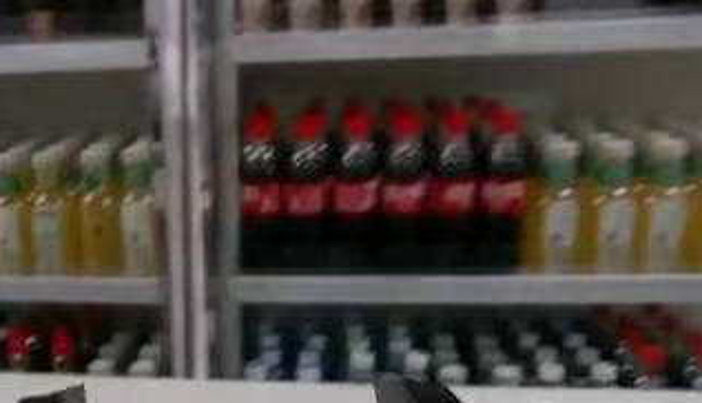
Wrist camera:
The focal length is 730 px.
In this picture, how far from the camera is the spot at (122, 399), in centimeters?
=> 54 cm
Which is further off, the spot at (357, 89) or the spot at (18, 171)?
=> the spot at (357, 89)
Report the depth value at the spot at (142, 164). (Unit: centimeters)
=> 108 cm
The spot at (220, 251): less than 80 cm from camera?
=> no
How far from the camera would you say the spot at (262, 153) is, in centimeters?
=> 108 cm
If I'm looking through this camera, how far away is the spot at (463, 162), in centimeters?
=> 110 cm
